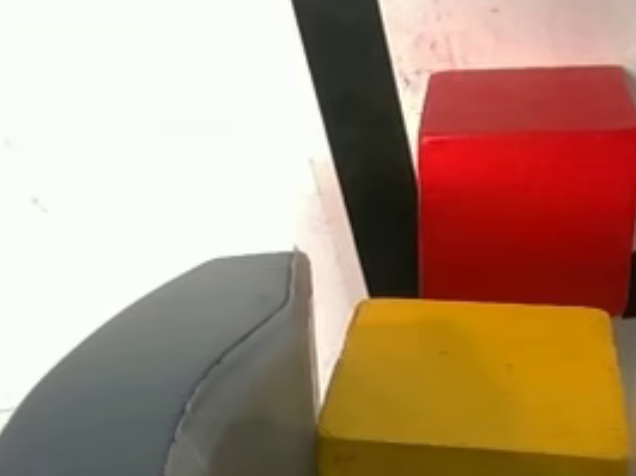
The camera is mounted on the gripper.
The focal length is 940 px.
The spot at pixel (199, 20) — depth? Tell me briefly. The estimated depth of the spot at pixel (199, 20) from the camera is 0.211 m.
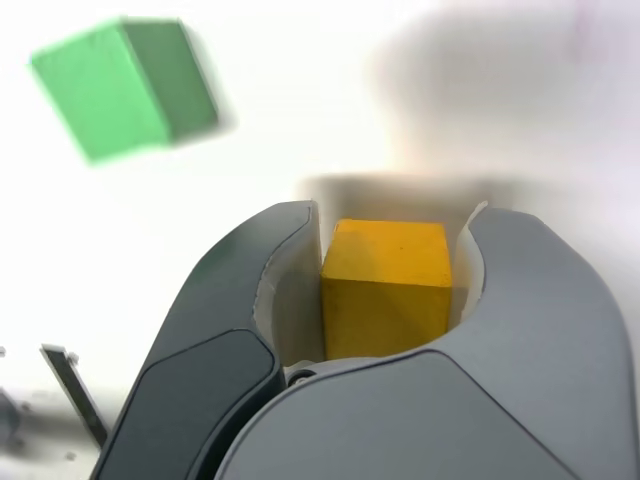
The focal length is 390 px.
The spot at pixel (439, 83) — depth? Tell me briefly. The estimated depth of the spot at pixel (439, 83) from the camera is 0.145 m.
